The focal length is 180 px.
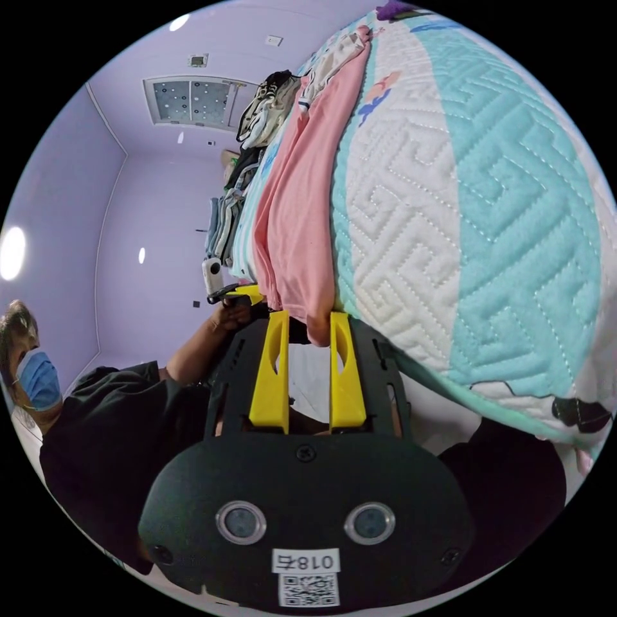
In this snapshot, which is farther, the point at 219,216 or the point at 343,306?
the point at 219,216

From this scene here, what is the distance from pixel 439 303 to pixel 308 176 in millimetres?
133

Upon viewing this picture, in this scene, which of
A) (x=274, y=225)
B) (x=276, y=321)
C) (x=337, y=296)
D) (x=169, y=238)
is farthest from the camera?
(x=169, y=238)

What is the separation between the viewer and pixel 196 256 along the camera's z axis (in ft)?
6.665

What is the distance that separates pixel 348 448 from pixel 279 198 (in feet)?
0.699

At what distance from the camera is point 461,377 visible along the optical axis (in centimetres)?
6.1

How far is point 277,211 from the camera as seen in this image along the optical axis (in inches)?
6.97

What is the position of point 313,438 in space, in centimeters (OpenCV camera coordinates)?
(0.1, 3.8, 4.9)

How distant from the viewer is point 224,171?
1.792 metres

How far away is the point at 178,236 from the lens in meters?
1.883

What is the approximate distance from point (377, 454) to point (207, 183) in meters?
2.909

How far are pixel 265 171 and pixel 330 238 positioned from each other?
0.515 m

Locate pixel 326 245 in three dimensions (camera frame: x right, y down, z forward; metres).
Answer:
(0.011, -0.047, 0.118)

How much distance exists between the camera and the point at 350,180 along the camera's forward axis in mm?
88

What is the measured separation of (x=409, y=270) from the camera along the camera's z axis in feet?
0.232

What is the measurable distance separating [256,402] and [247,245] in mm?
404

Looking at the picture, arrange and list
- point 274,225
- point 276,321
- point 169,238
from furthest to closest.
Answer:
1. point 169,238
2. point 274,225
3. point 276,321

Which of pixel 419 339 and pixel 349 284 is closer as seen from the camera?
pixel 419 339

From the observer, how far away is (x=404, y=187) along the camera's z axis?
0.060 m

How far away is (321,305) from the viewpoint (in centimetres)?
12.8

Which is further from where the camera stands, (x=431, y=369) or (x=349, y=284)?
(x=349, y=284)

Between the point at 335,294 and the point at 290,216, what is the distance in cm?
8.6

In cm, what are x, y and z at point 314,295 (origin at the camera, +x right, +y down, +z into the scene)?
(0.3, -1.4, 12.8)
